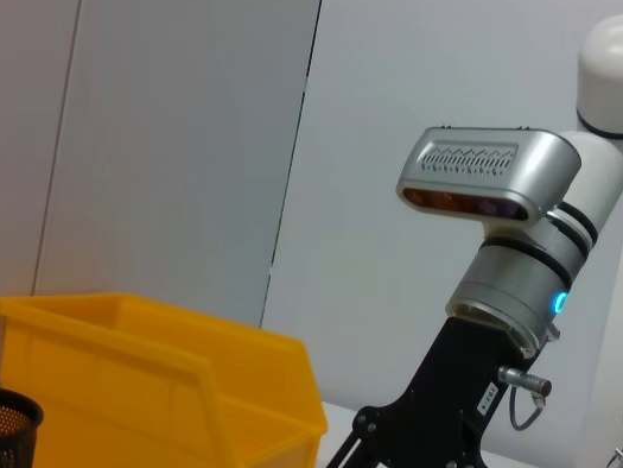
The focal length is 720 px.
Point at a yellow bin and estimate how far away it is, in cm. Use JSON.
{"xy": [184, 413], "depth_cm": 45.6}
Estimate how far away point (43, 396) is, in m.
0.509
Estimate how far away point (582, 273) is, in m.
0.792
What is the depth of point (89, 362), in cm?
48.8
